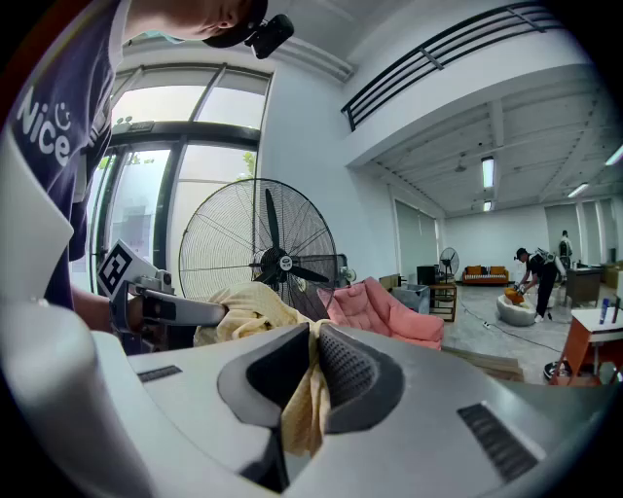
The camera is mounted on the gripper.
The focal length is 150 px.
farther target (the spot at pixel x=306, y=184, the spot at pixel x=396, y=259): The spot at pixel x=396, y=259
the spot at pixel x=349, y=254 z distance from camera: 6.3 feet
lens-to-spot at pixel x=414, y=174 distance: 8.2 feet
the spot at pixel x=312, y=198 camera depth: 5.5 feet
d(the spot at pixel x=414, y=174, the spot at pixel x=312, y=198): 8.1 feet
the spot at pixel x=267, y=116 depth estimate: 4.6 feet
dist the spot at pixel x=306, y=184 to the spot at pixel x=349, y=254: 3.4 feet
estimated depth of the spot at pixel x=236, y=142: 5.0 feet
